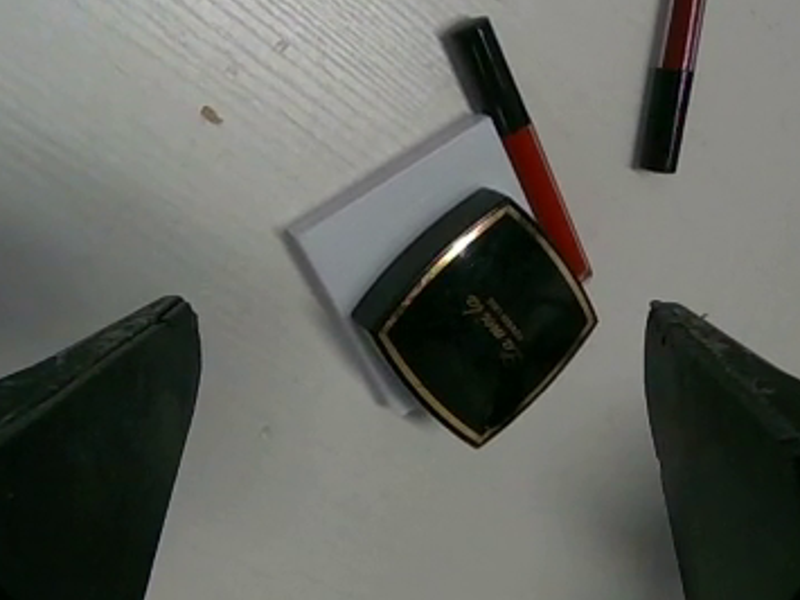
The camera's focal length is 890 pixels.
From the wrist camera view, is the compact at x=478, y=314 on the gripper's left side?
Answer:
No
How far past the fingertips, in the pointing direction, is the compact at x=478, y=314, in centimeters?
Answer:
7.4cm
